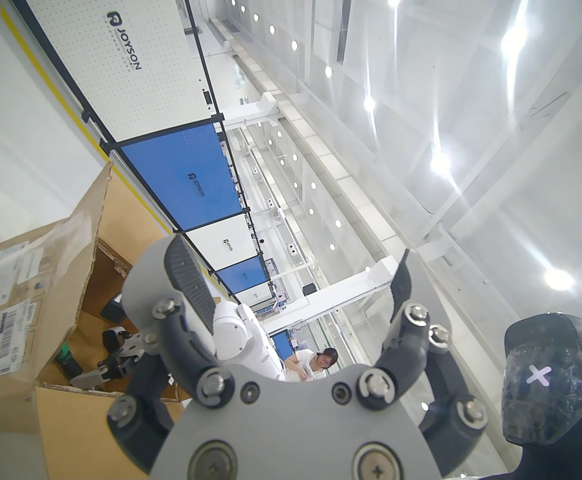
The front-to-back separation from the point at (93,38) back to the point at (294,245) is 20.7 ft.
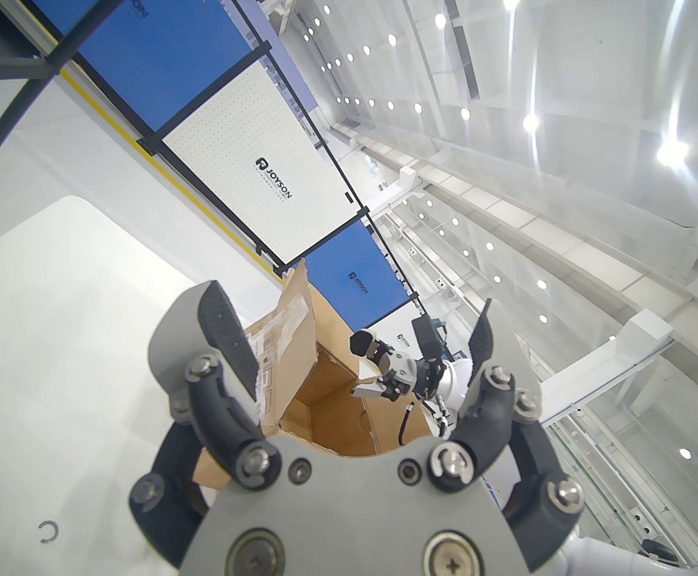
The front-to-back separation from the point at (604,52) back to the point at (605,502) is 6.7 ft.
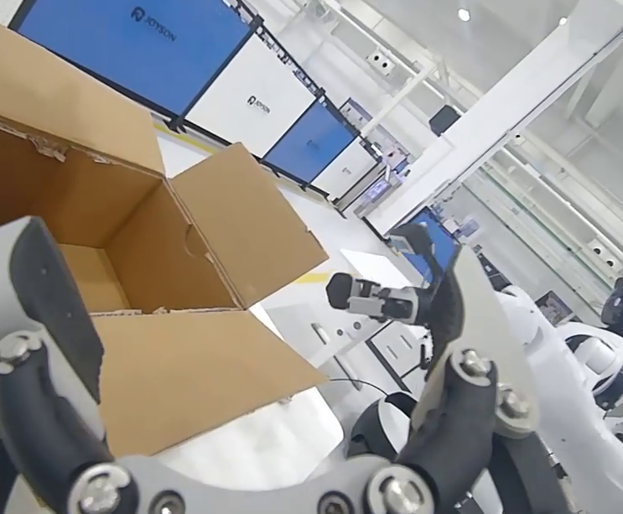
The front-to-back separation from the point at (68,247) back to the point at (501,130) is 15.4 ft.
